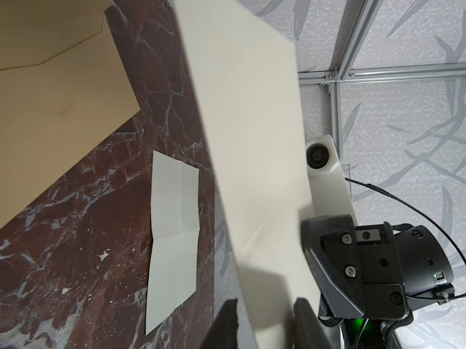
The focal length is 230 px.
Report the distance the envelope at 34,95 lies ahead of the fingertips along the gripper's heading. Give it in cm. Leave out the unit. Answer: 14.3
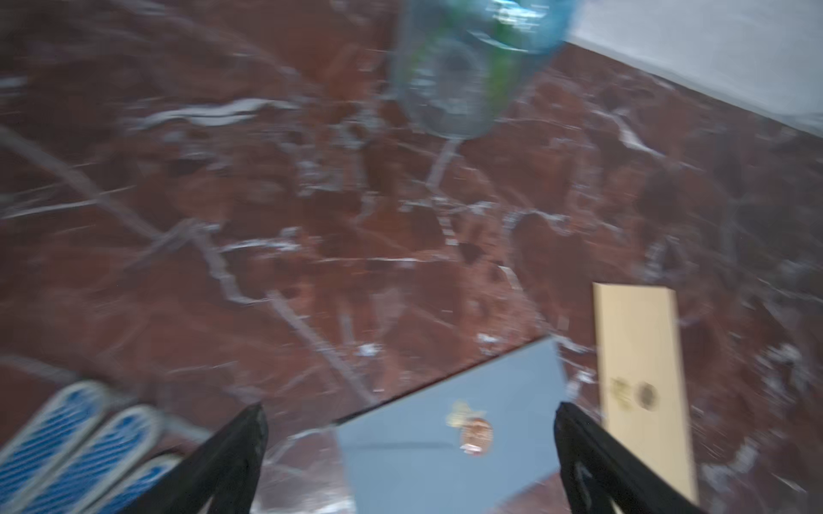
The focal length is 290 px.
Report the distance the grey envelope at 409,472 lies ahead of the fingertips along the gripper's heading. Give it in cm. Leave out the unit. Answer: 7.5
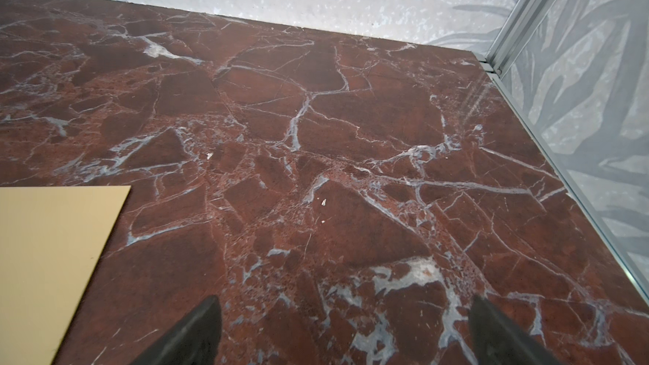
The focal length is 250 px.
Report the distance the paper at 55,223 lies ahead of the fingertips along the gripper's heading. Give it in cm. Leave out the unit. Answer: 6.2
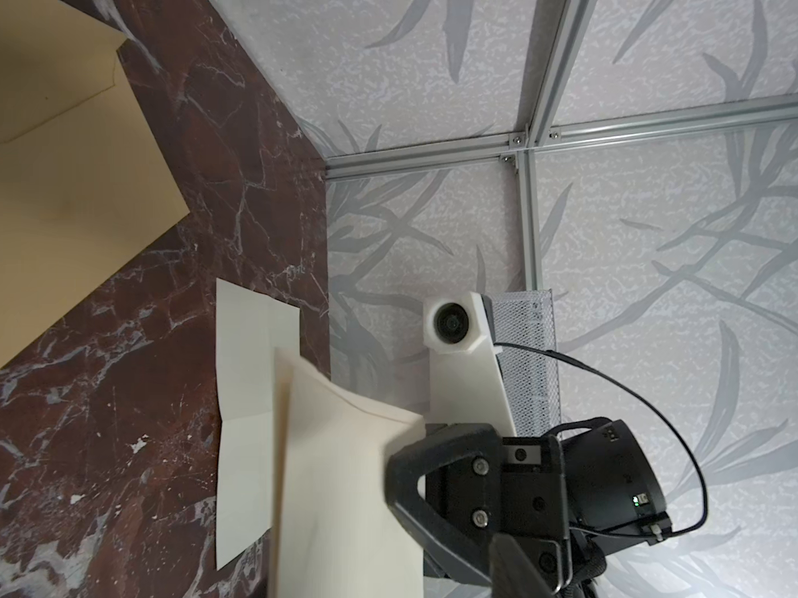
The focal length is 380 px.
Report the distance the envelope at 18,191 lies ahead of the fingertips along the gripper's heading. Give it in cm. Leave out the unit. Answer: 15.9
